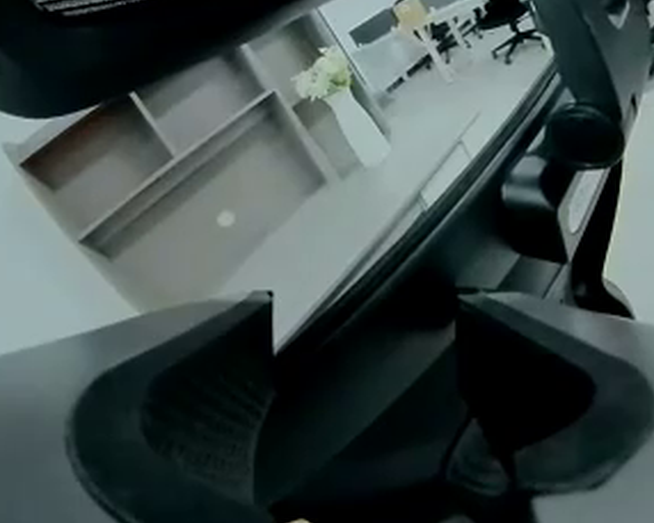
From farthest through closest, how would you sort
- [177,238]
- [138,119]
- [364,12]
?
[364,12]
[177,238]
[138,119]

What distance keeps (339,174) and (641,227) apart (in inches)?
44.20

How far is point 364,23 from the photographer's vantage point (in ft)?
10.42

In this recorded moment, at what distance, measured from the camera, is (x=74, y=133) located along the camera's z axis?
0.72m

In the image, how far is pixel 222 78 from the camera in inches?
32.29

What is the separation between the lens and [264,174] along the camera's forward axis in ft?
3.21

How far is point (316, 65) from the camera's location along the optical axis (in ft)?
2.55

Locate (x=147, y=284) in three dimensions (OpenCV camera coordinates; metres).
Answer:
(-0.470, 0.080, 0.915)

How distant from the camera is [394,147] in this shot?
94.8cm

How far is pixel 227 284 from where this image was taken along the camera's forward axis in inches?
37.92

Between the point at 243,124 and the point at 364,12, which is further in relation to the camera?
the point at 364,12

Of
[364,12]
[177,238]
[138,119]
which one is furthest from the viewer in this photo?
[364,12]

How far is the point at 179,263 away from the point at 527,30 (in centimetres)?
328.1

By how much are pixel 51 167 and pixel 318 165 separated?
2.342 feet

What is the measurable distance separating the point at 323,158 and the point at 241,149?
0.784 feet

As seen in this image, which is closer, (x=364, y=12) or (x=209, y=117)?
(x=209, y=117)

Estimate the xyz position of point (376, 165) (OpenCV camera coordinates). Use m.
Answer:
(0.136, -0.263, 0.936)

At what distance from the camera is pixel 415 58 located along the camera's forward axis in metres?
3.76

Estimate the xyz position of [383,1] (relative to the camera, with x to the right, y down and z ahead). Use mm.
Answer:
(635, -3130, 3331)

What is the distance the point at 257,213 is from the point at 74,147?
51.3 centimetres

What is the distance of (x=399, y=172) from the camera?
2.745ft

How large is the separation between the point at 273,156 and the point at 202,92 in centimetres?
26.9

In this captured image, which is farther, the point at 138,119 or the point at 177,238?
the point at 177,238
